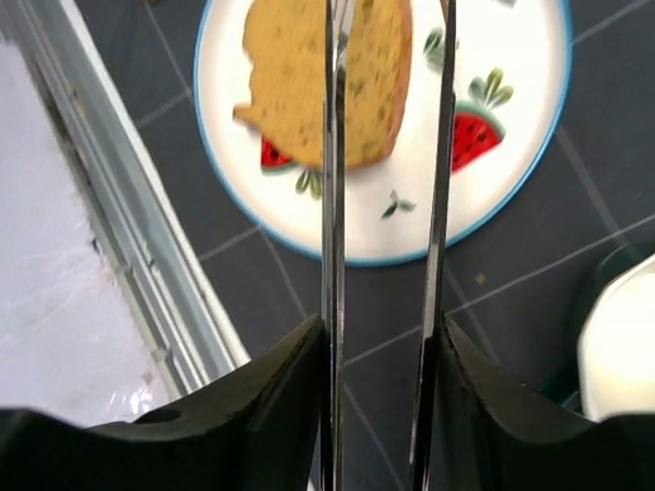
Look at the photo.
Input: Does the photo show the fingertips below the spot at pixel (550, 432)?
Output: no
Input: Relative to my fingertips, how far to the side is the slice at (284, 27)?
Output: left by 0.057 metres
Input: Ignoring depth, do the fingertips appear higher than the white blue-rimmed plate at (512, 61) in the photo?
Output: no
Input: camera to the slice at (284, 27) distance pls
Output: 0.259 metres
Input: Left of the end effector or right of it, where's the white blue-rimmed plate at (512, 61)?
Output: right
